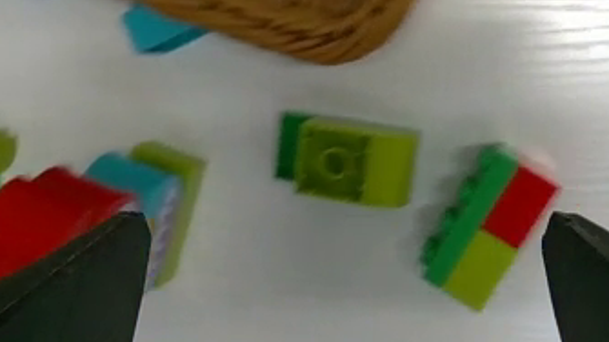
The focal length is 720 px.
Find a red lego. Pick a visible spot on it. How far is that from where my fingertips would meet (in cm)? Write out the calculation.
Where the fingertips would meet: pixel (343, 229), depth ≈ 14.9 cm
Red lego: pixel (528, 197), depth ≈ 28.8 cm
Forward = object depth - fingertip depth = 28.8 - 14.9 = 13.9 cm
Right of the fingertips ≈ 7.2 cm
Down from the fingertips ≈ 0.8 cm
Distance = √(forward² + right² + down²) = √(13.9² + 7.2² + 0.8²) = 15.7 cm
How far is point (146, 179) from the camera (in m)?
0.30
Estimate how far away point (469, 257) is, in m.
0.30
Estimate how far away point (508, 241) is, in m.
0.29
